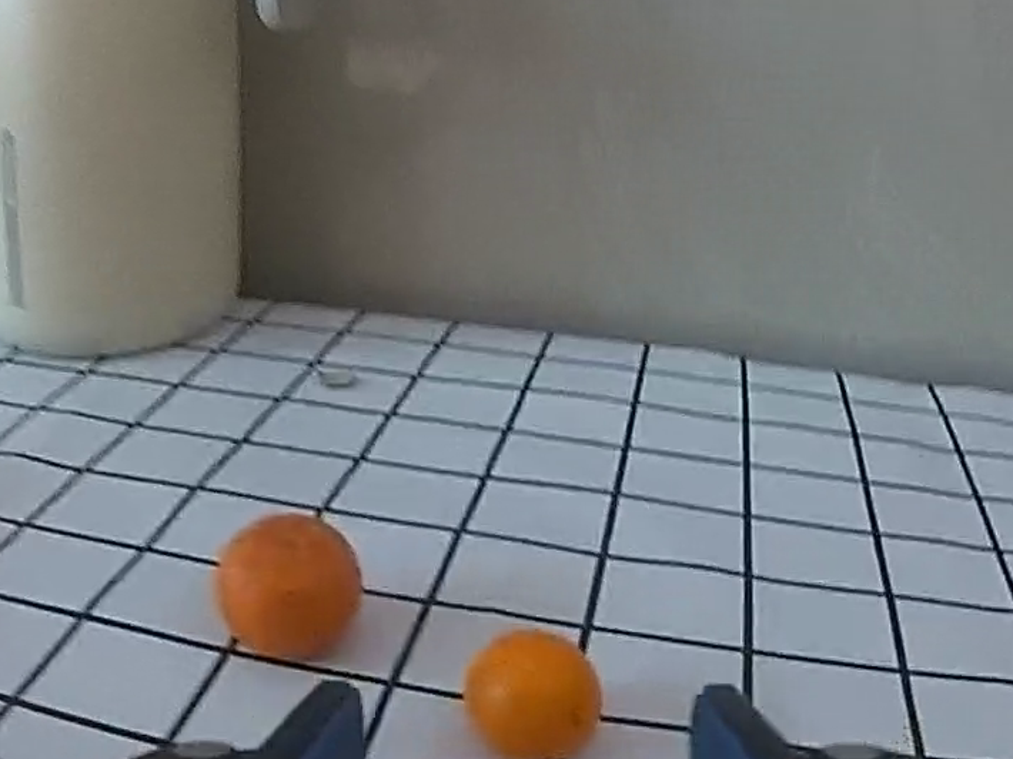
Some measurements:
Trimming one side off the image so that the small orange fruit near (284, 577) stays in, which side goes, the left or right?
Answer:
right
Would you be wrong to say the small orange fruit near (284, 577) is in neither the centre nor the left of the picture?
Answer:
yes
